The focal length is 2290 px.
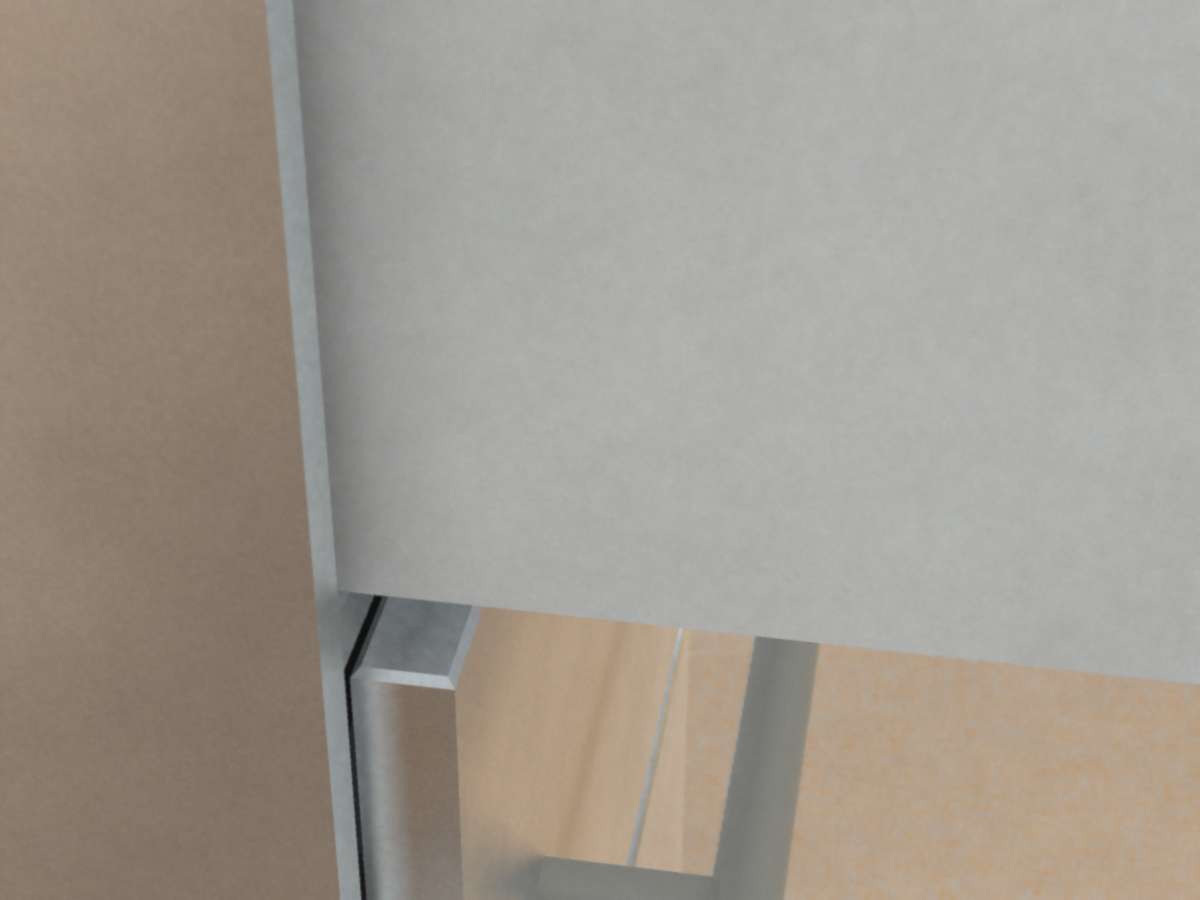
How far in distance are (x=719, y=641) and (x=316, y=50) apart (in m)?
1.946

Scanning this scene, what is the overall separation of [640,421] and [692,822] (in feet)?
5.715

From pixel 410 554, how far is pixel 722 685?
6.104 ft

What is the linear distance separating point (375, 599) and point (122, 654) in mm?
274

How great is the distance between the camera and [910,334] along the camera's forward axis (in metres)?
0.222

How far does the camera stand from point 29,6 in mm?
203

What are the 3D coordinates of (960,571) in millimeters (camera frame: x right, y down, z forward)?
(37, 13, 237)

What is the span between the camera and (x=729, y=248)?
0.723 feet

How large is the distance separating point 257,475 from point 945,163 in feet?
0.243

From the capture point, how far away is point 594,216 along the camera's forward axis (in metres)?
0.221

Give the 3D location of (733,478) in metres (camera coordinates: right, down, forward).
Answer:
(0.014, 0.003, 0.235)

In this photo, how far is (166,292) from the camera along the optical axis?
0.218 m

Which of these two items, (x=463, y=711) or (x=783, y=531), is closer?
(x=783, y=531)

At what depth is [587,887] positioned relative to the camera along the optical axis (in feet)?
1.093

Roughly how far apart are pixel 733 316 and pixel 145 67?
0.200ft

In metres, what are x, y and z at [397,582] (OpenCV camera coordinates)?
(-0.022, 0.014, 0.251)

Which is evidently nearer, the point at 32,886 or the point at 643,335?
the point at 643,335

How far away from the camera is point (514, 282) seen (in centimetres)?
22.7

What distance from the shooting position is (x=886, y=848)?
1919 millimetres

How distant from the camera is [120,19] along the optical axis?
0.202 m
